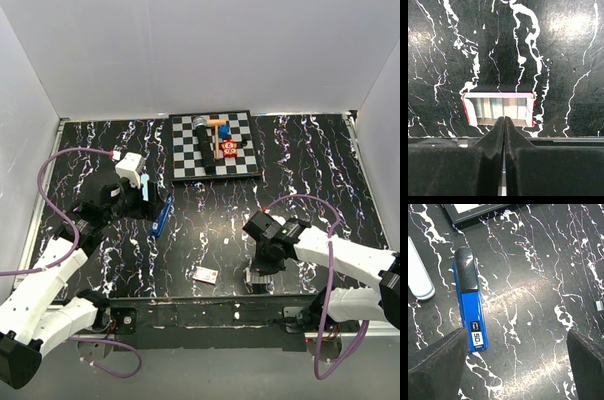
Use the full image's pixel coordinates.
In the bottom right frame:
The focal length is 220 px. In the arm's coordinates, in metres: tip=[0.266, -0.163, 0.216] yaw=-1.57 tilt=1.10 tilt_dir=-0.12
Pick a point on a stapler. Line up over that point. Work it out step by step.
Stapler: at (469, 305)
Spot straight below the gripper: (487, 344)
Error right in the picture ≈ -0.030 m
Error up in the picture ≈ 0.050 m
Picture right, in the arm's axes = (cos(yaw), sin(yaw)) = (cos(-1.57), sin(-1.57)) = (0.001, -1.000)
Picture up, in the arm's axes = (-sin(yaw), cos(yaw)) = (1.000, 0.001)
Move = error right × picture right + error up × picture up = -0.030 × (0.001, -1.000) + 0.050 × (1.000, 0.001) = (0.050, 0.030) m
Goal = tip + move = (0.266, -0.163) + (0.050, 0.030) = (0.316, -0.133) m
Length of the move = √(0.050² + 0.030²) = 0.058 m
Lined up to begin with (within 0.02 m)? 0.058 ≥ 0.02, so no
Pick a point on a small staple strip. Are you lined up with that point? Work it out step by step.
Small staple strip: at (599, 305)
Spot straight below the gripper: (487, 344)
Error right in the picture ≈ 0.198 m
Error up in the picture ≈ 0.074 m
Picture right, in the arm's axes = (cos(yaw), sin(yaw)) = (cos(-1.57), sin(-1.57)) = (0.001, -1.000)
Picture up, in the arm's axes = (-sin(yaw), cos(yaw)) = (1.000, 0.001)
Move = error right × picture right + error up × picture up = 0.198 × (0.001, -1.000) + 0.074 × (1.000, 0.001) = (0.074, -0.198) m
Goal = tip + move = (0.266, -0.163) + (0.074, -0.198) = (0.340, -0.361) m
Length of the move = √(0.074² + (-0.198)²) = 0.211 m
Lined up (within 0.02 m)? 0.211 ≥ 0.02, so no
